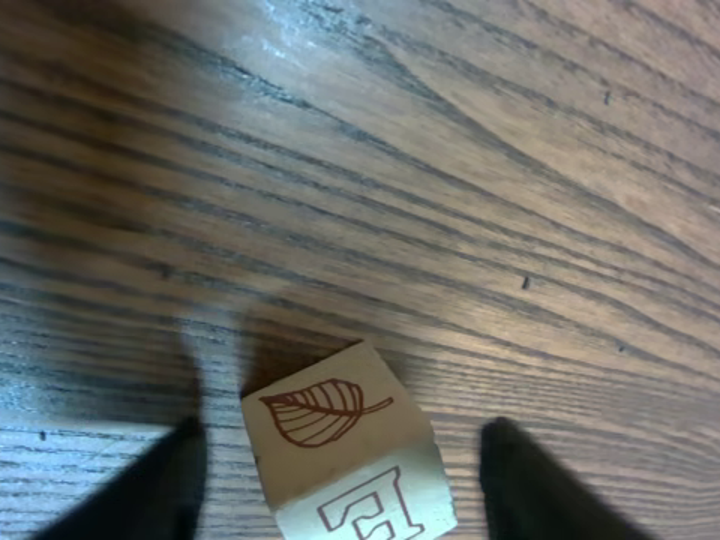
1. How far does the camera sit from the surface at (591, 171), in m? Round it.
0.12 m
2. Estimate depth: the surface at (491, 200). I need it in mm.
108 mm
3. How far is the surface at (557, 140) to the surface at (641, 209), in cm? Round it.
4 cm
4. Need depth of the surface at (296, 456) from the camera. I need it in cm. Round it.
8 cm
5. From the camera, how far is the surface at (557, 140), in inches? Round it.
4 in
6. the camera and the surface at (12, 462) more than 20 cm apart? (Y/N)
N
